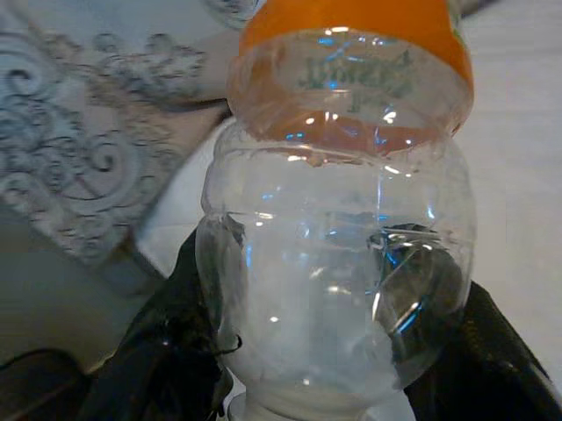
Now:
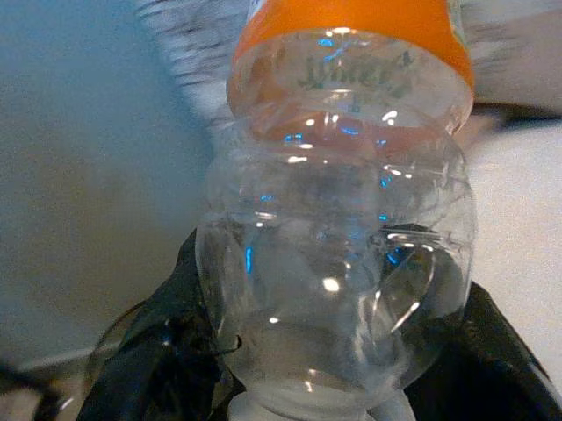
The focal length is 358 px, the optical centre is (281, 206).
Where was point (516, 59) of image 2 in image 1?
[224, 62]
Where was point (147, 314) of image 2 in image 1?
on the gripper
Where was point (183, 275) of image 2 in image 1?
on the gripper
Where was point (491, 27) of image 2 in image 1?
[197, 42]
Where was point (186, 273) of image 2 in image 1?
on the gripper
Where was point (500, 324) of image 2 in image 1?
on the gripper
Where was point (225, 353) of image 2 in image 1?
on the gripper
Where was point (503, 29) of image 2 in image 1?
[206, 42]
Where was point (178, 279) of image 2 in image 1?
on the gripper
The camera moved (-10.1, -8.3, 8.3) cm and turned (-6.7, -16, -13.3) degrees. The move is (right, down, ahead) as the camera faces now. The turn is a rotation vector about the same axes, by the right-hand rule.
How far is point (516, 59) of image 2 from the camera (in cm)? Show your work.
In image 1: (224, 62)
Lens distortion: small
Corrected for the turn = (224, 62) rotated by (6.7, 16, 13.3) degrees = (366, 11)
Disparity in x = 366 - 516 = -150 px
Pixels from centre = 366 - 281 = 85 px
Depth = (focal length · move right - pixels from centre · move ahead) / disparity = (358 · (-10.1) - 85 · 8.3) / (-150) = (-3615.8 - 705.5) / (-150) = -4321.3 / (-150) = 28.8 cm
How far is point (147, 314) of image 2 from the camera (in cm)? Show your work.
In image 1: it moves with the camera, so can't triangulate
Depth by eye ≈ 6.2 cm
